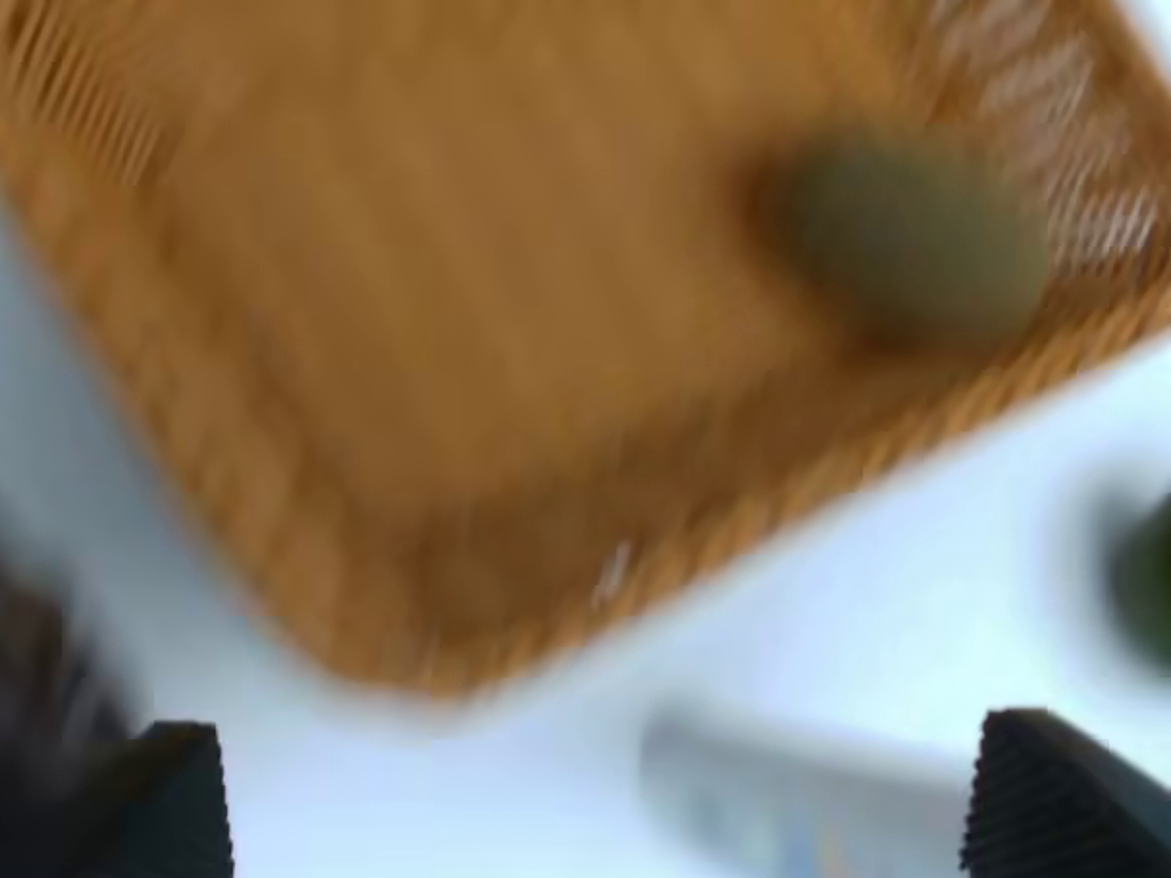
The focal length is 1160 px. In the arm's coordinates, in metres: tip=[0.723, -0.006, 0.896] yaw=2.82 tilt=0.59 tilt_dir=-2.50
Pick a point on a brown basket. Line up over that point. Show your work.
Brown basket: at (411, 268)
Going straight down, the gripper lands at: (352, 654)
Offset right in the image ≈ 0.030 m
Offset up in the image ≈ 0.103 m
Image right, in the arm's axes = (cos(yaw), sin(yaw)) = (cos(2.82), sin(2.82)) = (-0.949, 0.316)
Image up, in the arm's axes = (-sin(yaw), cos(yaw)) = (-0.316, -0.949)
Move = offset right * image right + offset up * image up = 0.030 * (-0.949, 0.316) + 0.103 * (-0.316, -0.949) = (-0.061, -0.088) m
Goal = tip + move = (0.723, -0.006) + (-0.061, -0.088) = (0.662, -0.094) m
Distance to move = sqrt((-0.061)^2 + (-0.088)^2) = 0.107 m
Already lined up (within 0.02 m)? 0.107 >= 0.02, so no
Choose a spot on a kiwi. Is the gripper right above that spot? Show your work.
Kiwi: at (933, 251)
Going straight down, the gripper lands at: (352, 654)
Offset right in the image ≈ 0.187 m
Offset up in the image ≈ 0.113 m
Image right, in the arm's axes = (cos(yaw), sin(yaw)) = (cos(2.82), sin(2.82)) = (-0.949, 0.316)
Image up, in the arm's axes = (-sin(yaw), cos(yaw)) = (-0.316, -0.949)
Move = offset right * image right + offset up * image up = 0.187 * (-0.949, 0.316) + 0.113 * (-0.316, -0.949) = (-0.213, -0.048) m
Goal = tip + move = (0.723, -0.006) + (-0.213, -0.048) = (0.510, -0.054) m
Distance to move = sqrt((-0.213)^2 + (-0.048)^2) = 0.218 m
Lined up (within 0.02 m)? 0.218 >= 0.02, so no
